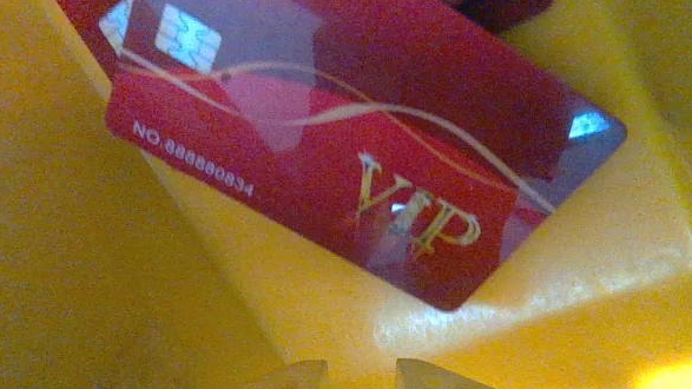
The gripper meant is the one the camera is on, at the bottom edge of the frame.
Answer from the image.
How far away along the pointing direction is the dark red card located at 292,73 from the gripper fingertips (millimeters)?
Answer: 16 mm
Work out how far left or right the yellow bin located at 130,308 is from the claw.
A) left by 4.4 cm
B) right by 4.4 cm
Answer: A)
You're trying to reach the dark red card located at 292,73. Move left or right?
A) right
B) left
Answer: B)
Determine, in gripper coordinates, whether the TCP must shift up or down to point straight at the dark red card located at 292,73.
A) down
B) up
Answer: B)
